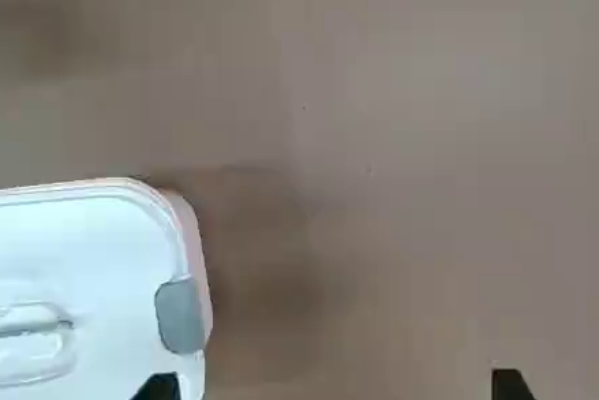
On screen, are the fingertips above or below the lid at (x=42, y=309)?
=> below
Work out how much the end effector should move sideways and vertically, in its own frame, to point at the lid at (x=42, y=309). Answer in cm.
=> left: 27.9 and down: 8.6
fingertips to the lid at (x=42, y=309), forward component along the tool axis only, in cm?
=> 29.4
